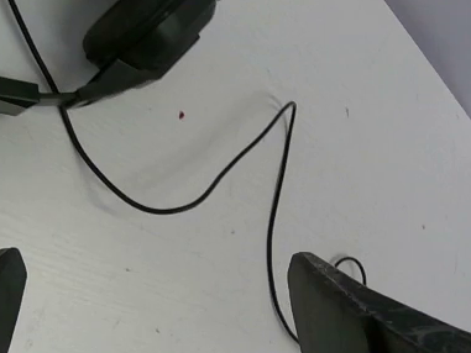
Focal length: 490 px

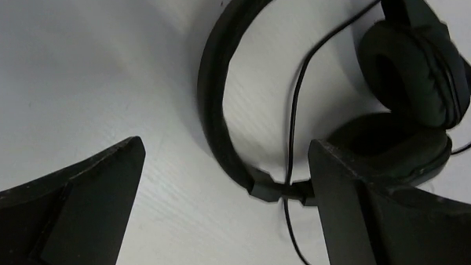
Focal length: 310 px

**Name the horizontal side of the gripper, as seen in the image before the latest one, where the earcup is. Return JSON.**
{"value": "left"}

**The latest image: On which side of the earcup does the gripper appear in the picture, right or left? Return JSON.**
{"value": "left"}

